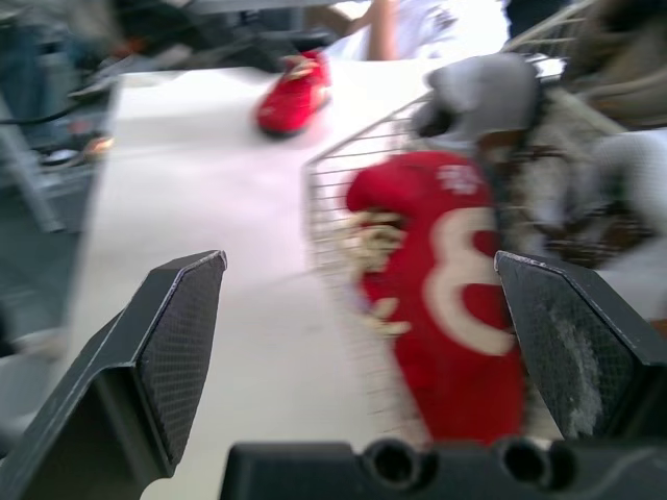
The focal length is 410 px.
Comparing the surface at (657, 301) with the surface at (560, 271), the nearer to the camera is the surface at (560, 271).
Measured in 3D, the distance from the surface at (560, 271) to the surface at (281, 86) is 50.3 cm.
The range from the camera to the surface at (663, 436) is 5.8 cm.
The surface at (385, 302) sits 17.8 cm from the camera.
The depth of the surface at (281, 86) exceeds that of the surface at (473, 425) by 35.0 cm.
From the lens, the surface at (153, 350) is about 6.3 cm away.
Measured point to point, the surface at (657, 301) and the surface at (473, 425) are 8.5 cm apart.
